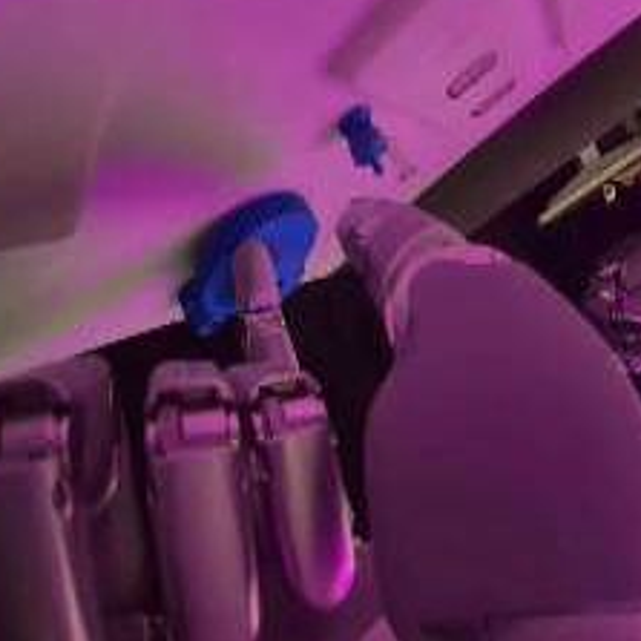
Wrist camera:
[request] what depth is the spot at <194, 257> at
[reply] 17.2 cm
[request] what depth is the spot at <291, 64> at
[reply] 9.9 cm
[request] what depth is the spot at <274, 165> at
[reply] 14.3 cm
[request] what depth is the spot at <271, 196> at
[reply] 16.1 cm
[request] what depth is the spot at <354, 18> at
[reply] 9.4 cm
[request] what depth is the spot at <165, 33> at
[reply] 7.0 cm
